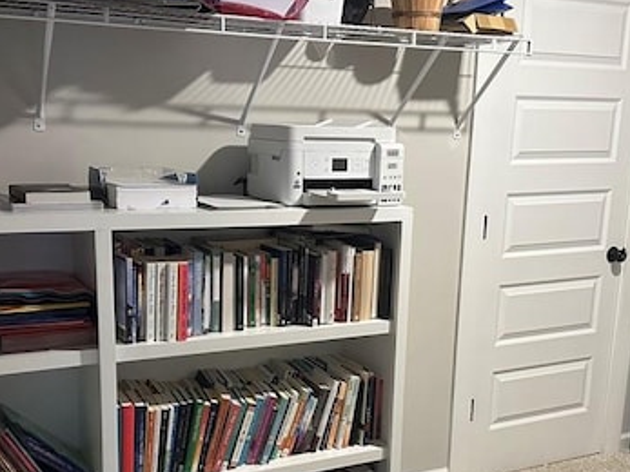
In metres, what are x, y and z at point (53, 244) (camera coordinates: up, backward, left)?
(-0.02, -2.30, 0.71)

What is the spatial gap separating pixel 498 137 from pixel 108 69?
1411 millimetres

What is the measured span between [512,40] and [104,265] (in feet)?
4.88

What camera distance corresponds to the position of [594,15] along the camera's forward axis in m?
3.15

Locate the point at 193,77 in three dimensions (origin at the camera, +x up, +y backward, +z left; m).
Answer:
(0.45, -2.45, 0.35)

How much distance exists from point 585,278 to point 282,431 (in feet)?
5.19

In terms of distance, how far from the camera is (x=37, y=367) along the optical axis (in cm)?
201

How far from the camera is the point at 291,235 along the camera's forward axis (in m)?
2.56

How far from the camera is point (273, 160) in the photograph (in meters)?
2.33

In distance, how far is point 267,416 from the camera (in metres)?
2.35

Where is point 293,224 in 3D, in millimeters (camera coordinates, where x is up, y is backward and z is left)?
(30, -2257, 58)

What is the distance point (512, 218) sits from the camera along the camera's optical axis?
3143 millimetres

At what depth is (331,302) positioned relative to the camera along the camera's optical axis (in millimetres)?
2397

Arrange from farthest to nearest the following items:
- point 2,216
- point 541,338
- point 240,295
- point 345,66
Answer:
point 541,338
point 345,66
point 240,295
point 2,216

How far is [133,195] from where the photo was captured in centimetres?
207

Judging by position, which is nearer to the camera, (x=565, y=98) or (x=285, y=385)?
(x=285, y=385)

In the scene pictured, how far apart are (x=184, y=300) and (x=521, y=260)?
4.95 ft

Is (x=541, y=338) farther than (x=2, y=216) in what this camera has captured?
Yes

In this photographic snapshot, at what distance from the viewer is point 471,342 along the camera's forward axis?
313 cm

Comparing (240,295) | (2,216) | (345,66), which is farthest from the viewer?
(345,66)

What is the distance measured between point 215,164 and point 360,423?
90 cm

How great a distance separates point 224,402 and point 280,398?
0.17 m
